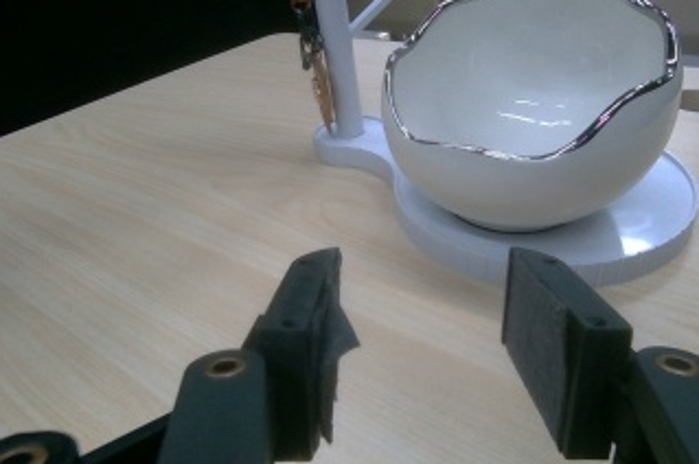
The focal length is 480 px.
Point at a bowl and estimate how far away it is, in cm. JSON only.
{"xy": [531, 95], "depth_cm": 26.9}
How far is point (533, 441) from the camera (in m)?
0.168
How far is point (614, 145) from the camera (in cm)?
18.3
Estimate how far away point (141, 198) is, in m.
0.335
